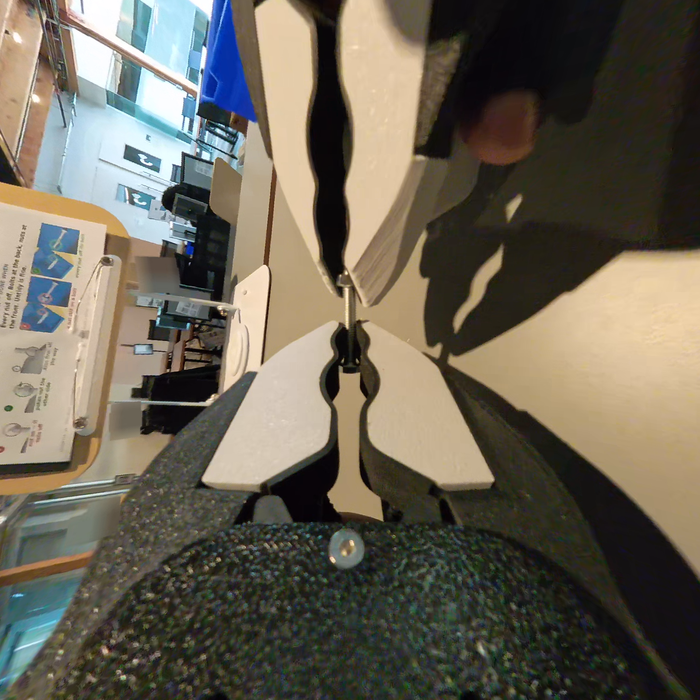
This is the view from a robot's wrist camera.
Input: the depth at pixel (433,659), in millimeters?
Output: 39
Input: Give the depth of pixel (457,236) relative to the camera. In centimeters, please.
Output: 15.5
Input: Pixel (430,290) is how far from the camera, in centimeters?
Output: 16.4
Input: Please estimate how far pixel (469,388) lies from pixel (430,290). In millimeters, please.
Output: 58
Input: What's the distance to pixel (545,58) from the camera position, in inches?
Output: 5.0
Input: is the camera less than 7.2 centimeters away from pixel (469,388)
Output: no
